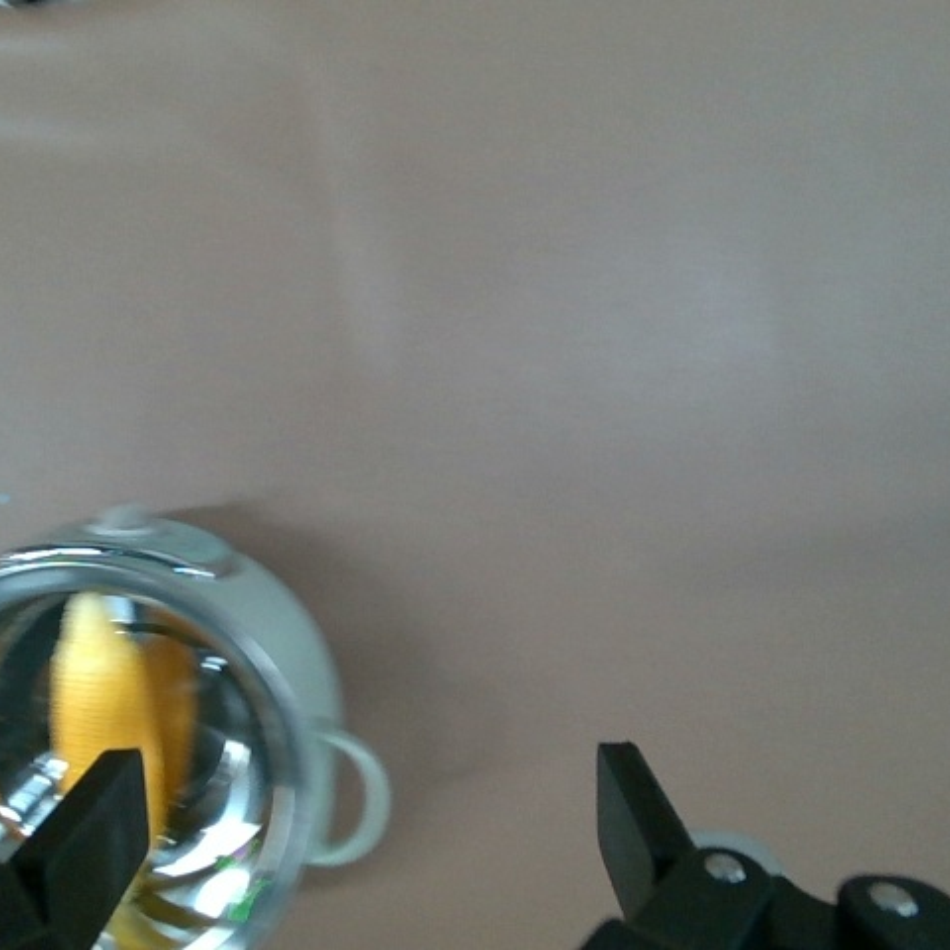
Question: would 0.11 m of forward travel leave the gripper short of the pot near (x=282, y=654)
Return a boolean.
Answer: true

Question: how far sideways is the pot near (x=282, y=654) from the tool tip
Report lengths in m.
Answer: left: 0.062 m

